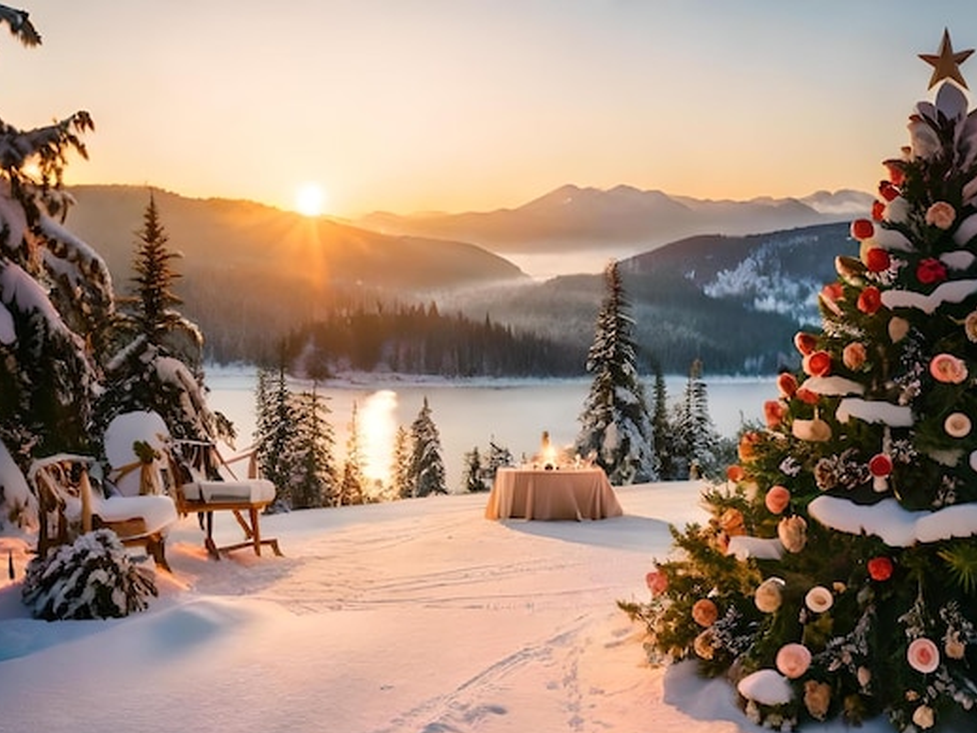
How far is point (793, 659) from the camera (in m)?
3.48
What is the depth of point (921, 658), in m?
3.19
